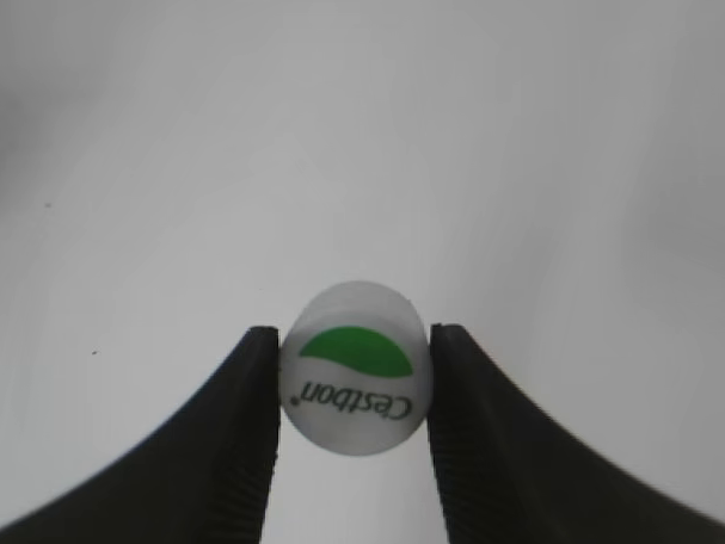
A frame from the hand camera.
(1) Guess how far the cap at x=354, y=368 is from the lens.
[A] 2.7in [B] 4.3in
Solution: B
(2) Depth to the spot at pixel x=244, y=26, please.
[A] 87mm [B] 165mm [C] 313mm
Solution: C
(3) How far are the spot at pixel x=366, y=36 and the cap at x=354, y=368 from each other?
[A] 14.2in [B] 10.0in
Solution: B
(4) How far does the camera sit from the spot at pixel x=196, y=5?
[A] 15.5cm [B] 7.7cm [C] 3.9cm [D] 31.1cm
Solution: D
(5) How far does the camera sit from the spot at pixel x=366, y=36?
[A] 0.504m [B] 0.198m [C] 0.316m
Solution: C
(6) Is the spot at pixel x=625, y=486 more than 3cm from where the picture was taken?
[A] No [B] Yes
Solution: B
